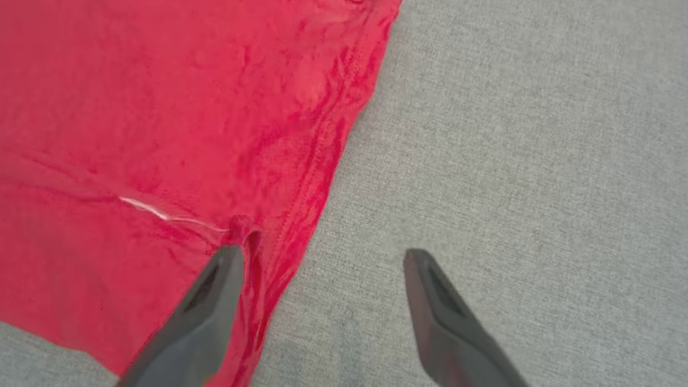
**which is nearer, the spot at pixel (465, 359) or the spot at pixel (518, 230)
Reply in plain English.**
Out of the spot at pixel (465, 359) and the spot at pixel (518, 230), closest to the camera is the spot at pixel (465, 359).

**Report the depth value at the spot at pixel (195, 322). Reply in plain English.**
In camera coordinates, the spot at pixel (195, 322) has a depth of 0.076 meters.

**how far is it the spot at pixel (140, 258) to the spot at pixel (518, 230)
Reply in plain English.**
The distance of the spot at pixel (140, 258) from the spot at pixel (518, 230) is about 0.197 meters.

